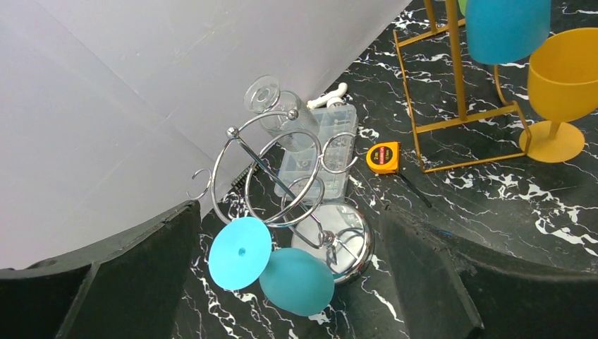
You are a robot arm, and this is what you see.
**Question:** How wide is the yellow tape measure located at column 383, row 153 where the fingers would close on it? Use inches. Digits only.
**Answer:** 2.2

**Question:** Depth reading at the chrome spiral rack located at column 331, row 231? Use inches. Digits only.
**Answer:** 20.5

